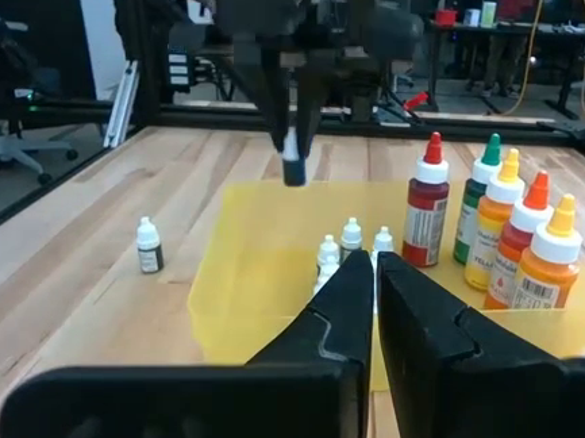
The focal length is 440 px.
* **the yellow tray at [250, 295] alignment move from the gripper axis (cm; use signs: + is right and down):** [-8.2, 14.1]
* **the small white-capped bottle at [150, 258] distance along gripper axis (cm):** 23.4
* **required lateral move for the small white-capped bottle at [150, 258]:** left
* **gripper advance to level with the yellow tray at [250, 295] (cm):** 21.0
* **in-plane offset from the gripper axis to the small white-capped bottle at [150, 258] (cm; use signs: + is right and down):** [-17.0, 12.1]
